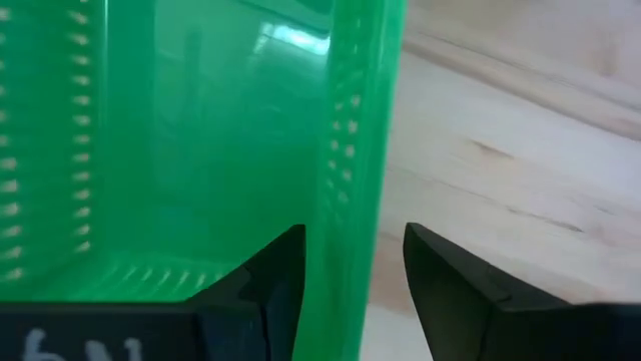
Prompt: How big is the sideways gap from the hand to the green basket near 194,109, and which way?
Response: Left 2.6 inches.

Prompt: What distance is the green basket near 194,109 from the camera at?
Response: Approx. 5.3 inches.

Prompt: How far do you have to raise or lower the gripper, in its own frame, to point straight at the green basket near 194,109?
Response: Up 1.4 inches.

